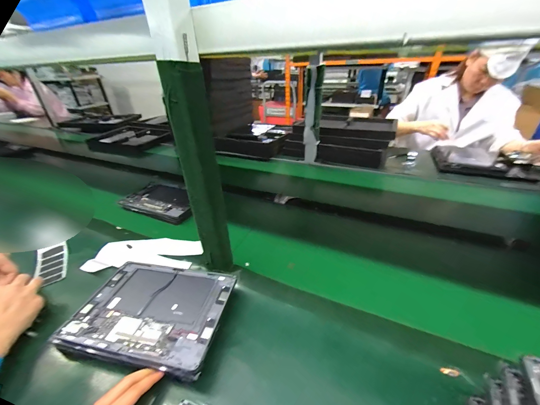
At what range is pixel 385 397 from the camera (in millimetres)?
330

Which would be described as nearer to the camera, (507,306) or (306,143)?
(507,306)

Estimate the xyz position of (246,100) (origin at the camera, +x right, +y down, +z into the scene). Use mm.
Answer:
(-133, -571, 1332)

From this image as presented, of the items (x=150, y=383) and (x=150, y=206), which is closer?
(x=150, y=383)

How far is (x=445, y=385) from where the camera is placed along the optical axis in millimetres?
332

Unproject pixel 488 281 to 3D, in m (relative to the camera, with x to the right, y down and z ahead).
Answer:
(0.721, 0.260, 0.785)

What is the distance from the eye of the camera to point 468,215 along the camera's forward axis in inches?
46.09

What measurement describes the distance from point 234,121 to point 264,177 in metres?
0.36

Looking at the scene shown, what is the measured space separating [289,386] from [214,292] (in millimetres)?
187

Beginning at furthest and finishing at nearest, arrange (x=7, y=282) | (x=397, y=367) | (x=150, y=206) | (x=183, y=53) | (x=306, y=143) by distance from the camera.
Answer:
(x=306, y=143), (x=150, y=206), (x=7, y=282), (x=397, y=367), (x=183, y=53)

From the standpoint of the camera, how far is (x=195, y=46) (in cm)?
32.1

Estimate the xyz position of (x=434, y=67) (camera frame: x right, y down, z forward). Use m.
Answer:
(1.440, -1.180, 2.076)

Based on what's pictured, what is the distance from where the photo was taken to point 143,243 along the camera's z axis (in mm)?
603

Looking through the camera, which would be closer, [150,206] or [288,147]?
[150,206]

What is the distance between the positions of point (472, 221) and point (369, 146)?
701mm

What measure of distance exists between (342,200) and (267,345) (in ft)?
3.16

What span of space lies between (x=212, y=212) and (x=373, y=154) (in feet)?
2.55

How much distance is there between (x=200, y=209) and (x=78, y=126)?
154.3 cm

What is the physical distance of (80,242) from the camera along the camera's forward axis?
0.58 m

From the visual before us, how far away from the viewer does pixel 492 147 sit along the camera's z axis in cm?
112.8

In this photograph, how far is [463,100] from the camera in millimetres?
1152

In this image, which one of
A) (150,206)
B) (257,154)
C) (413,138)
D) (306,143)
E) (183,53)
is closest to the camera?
(183,53)

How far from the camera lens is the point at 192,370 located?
32.2 centimetres
